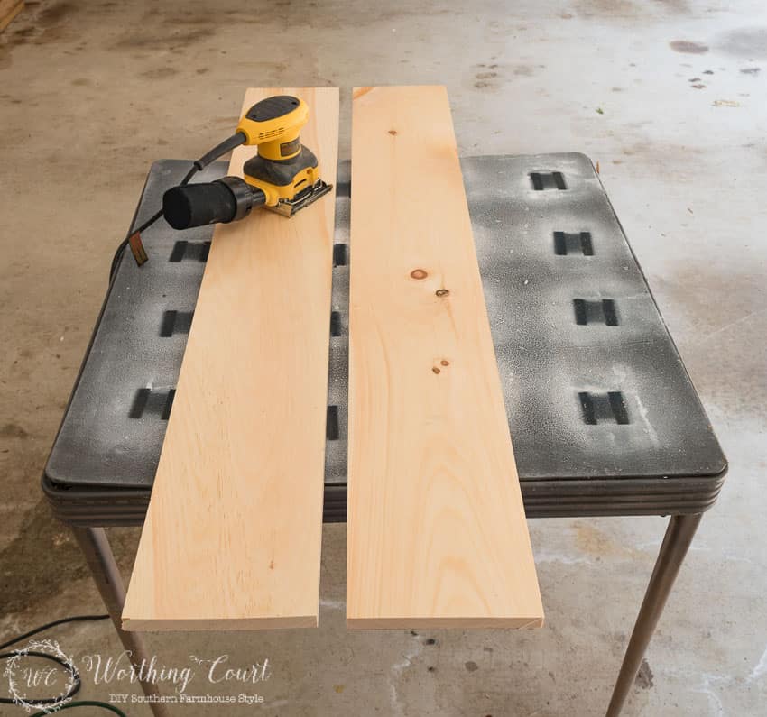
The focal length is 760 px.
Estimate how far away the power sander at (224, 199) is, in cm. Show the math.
Opposite edges: (112, 260), (332, 186)
Physical size ≈ 37.6 cm
Apparent size = √((332 - 112)² + (260 - 186)²) = 232 px
Depth = focal length × physical size / apparent size = 760 × 37.6 / 232 = 123.2 cm
